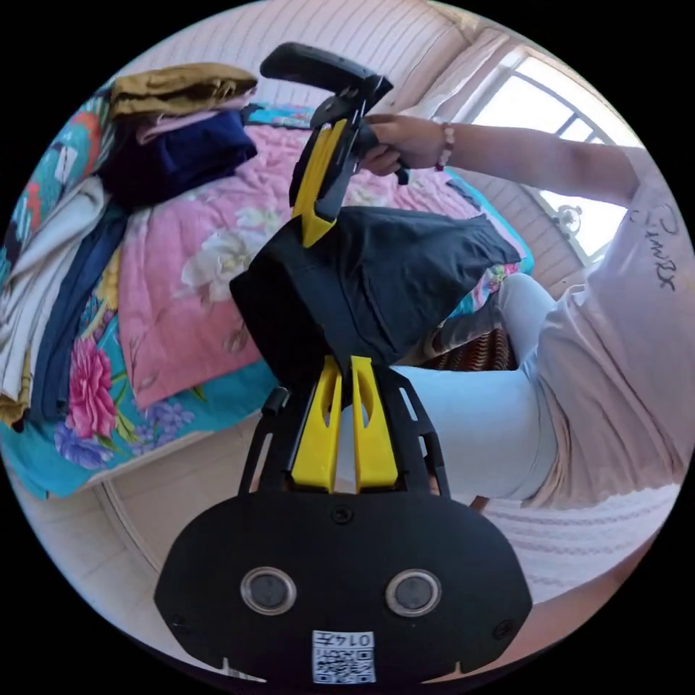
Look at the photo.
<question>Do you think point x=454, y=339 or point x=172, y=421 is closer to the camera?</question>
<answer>Point x=172, y=421</answer>
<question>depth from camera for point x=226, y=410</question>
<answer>25.9 cm</answer>
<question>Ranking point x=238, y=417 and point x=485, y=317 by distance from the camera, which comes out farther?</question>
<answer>Point x=485, y=317</answer>
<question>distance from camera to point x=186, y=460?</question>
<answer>66.0 cm</answer>
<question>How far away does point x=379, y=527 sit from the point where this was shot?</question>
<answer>4.3 cm</answer>
